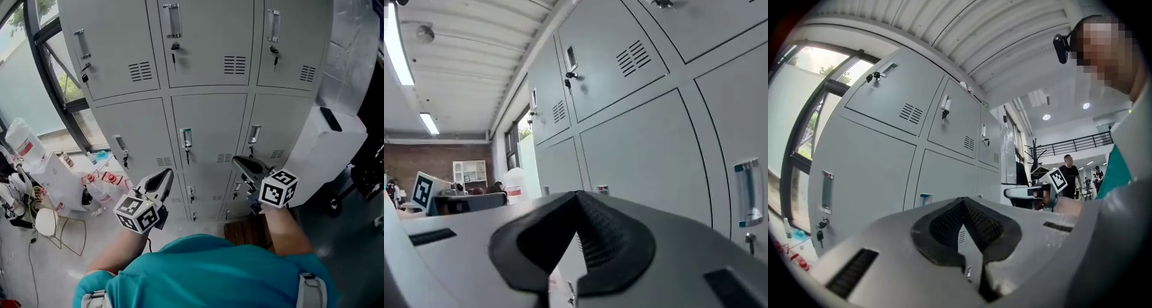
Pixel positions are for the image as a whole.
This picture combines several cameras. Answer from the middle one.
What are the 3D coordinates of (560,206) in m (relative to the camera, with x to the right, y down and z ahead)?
(-0.011, 0.037, 0.096)

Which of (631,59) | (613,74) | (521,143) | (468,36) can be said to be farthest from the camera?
(521,143)

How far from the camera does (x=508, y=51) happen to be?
142.4cm

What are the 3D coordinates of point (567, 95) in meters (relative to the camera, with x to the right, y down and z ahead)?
(-0.028, -0.185, 0.409)

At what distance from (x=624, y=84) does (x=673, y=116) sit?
0.402 feet

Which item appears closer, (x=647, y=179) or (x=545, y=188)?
(x=647, y=179)

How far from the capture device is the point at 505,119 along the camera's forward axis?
9.761ft

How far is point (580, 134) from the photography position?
1.247 ft

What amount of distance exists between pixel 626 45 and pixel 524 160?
10.010ft

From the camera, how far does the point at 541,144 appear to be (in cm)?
57.1

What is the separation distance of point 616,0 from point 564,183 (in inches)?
22.57

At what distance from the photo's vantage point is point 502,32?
1.112 metres

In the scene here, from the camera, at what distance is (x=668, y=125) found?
20.7 cm

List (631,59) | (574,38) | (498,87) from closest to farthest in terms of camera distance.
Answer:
(631,59)
(574,38)
(498,87)

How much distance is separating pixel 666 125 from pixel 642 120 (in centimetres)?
4.6

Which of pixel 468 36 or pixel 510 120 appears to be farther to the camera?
pixel 510 120

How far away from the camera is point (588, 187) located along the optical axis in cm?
37.8

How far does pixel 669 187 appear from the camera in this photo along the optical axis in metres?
0.221

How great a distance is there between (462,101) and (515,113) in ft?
3.949

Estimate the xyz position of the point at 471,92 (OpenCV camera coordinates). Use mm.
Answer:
(-2015, -1084, 2048)

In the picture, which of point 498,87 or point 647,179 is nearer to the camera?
point 647,179

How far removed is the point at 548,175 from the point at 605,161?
29.4 centimetres

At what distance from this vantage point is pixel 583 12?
299 millimetres
